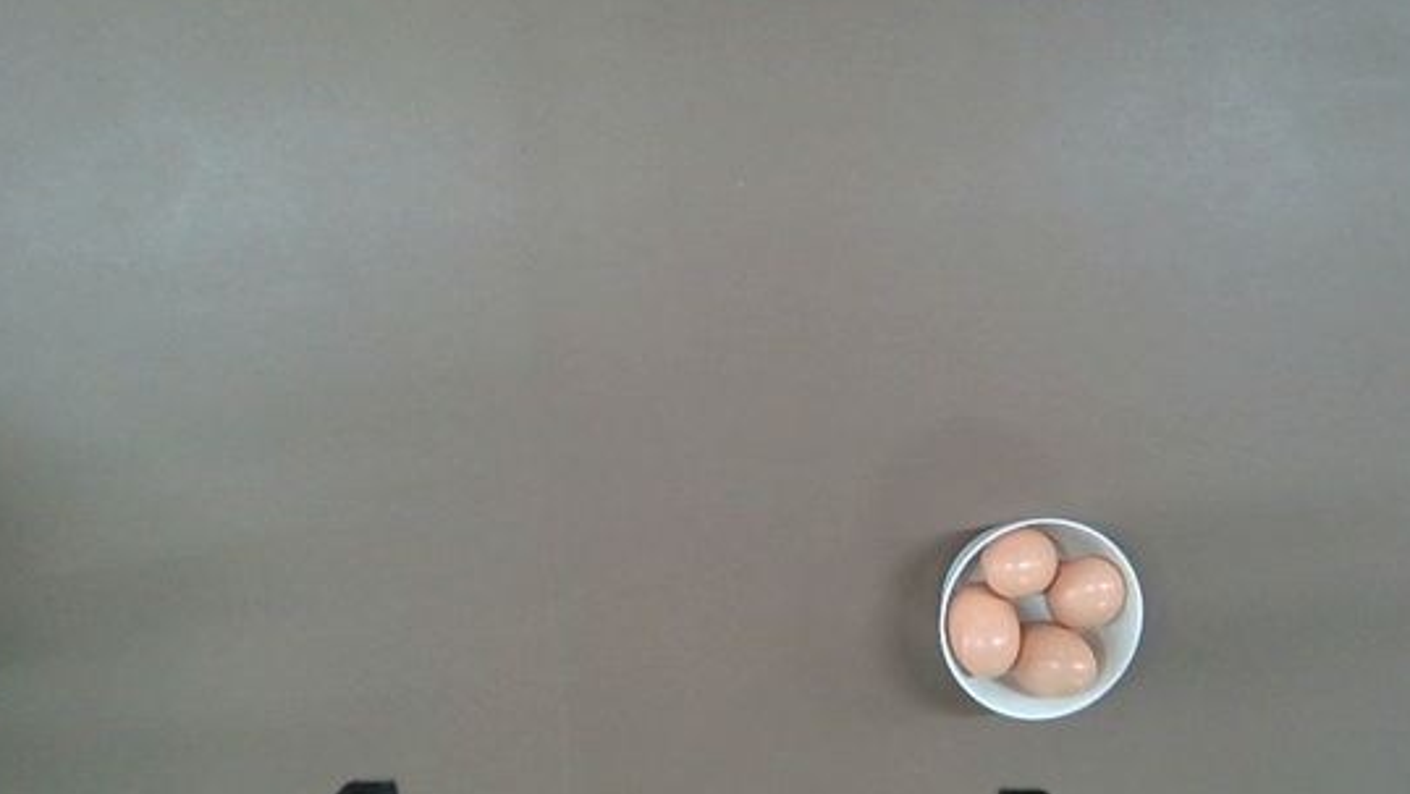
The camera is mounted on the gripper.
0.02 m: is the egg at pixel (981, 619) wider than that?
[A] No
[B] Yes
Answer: B
